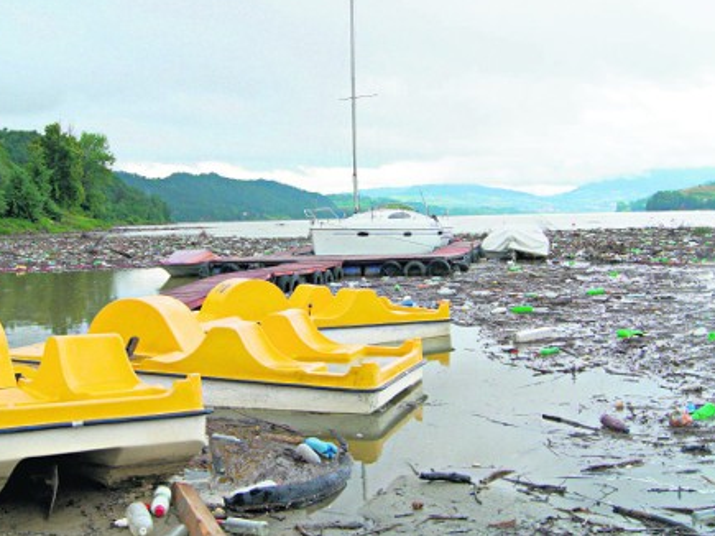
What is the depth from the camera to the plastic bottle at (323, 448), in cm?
611.3
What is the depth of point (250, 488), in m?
5.18
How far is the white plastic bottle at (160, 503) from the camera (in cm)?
493.8
